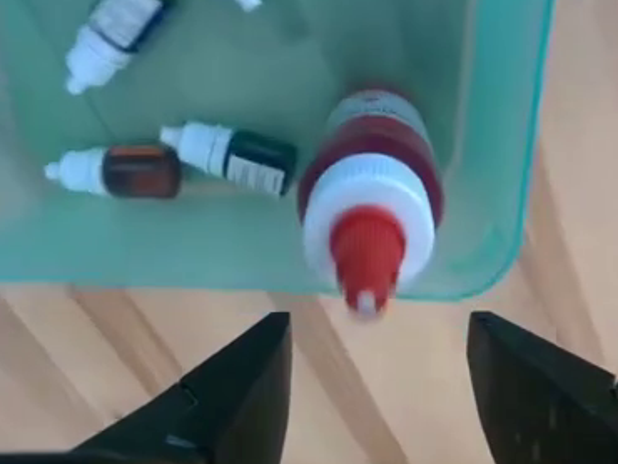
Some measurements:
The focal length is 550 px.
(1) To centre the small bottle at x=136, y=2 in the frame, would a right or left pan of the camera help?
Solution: Left
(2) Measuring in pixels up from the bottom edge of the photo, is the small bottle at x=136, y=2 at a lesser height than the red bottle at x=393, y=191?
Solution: No
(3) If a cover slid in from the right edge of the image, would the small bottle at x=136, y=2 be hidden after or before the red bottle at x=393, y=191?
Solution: After
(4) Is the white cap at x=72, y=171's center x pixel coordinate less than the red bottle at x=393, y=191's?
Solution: Yes
